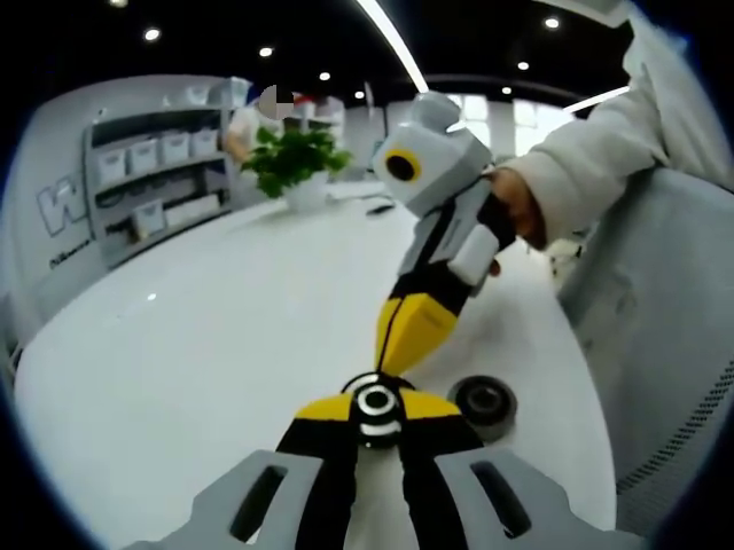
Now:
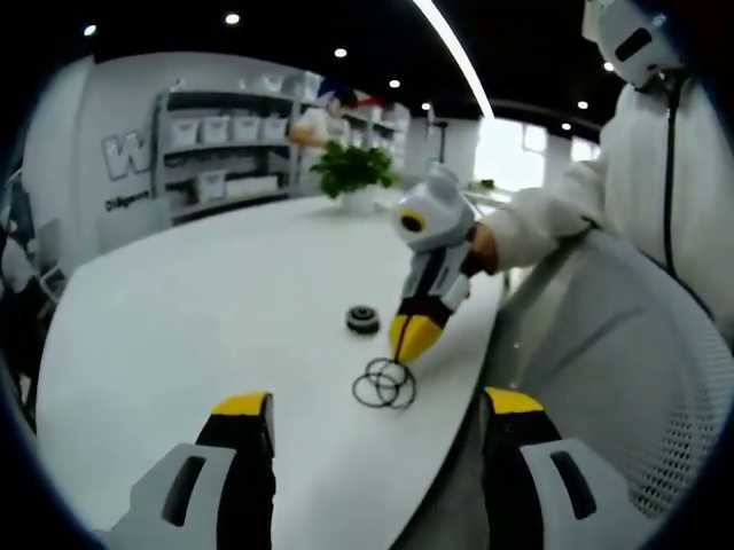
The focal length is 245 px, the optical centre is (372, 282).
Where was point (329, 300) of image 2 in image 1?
[295, 363]
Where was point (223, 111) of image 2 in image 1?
[151, 136]
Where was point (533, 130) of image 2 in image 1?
[473, 99]
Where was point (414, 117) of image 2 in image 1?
[349, 108]
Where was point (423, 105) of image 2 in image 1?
[357, 94]
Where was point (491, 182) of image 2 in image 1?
hidden
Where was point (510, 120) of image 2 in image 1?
[448, 94]
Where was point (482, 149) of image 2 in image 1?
hidden
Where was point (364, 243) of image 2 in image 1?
[326, 242]
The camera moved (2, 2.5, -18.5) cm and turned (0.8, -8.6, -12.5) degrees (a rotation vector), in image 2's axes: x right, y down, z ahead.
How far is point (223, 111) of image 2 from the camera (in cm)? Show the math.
Match in image 1: (151, 136)
Lens distortion: too large to triangulate
Depth: about 175.4 cm
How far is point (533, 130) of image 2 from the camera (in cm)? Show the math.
Match in image 1: (473, 99)
Lens distortion: too large to triangulate
Depth: about 354.0 cm
